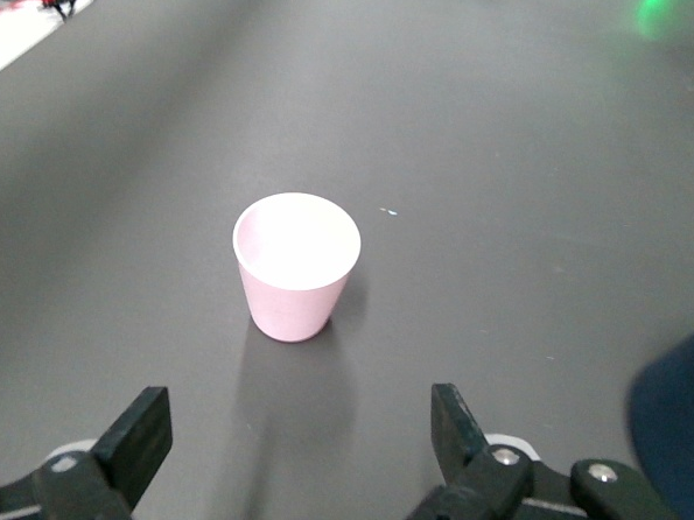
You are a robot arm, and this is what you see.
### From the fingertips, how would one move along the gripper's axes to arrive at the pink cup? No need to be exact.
14 millimeters left, 34 millimeters up and 160 millimeters forward, gripper frame.

